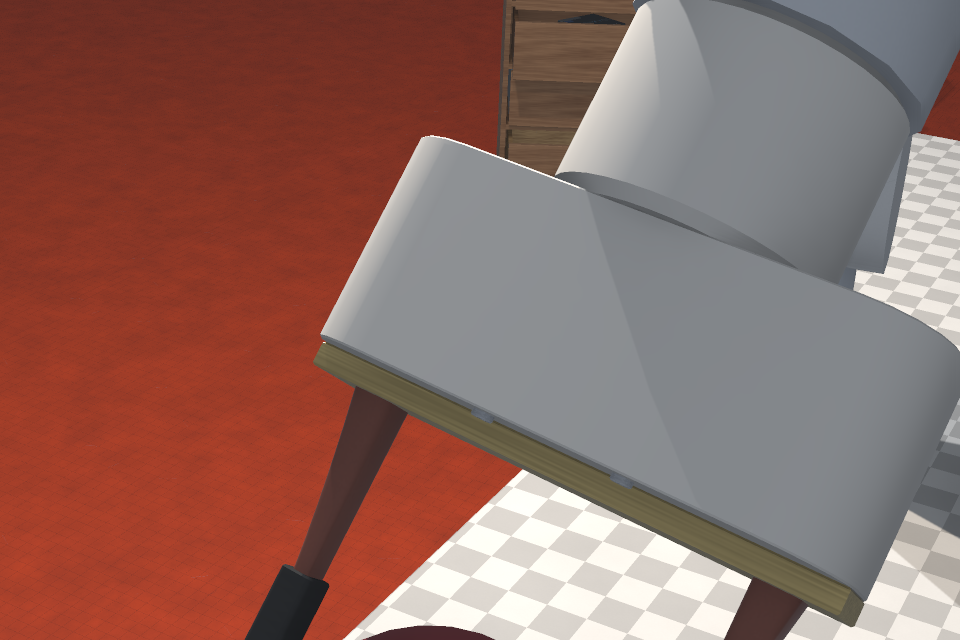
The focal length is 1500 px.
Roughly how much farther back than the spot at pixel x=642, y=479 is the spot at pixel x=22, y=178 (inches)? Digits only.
107.6
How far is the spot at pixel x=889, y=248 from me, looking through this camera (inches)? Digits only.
31.1
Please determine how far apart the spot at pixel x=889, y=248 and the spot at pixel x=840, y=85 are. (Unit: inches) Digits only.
19.7
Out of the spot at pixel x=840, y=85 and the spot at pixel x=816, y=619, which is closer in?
spot at pixel x=840, y=85
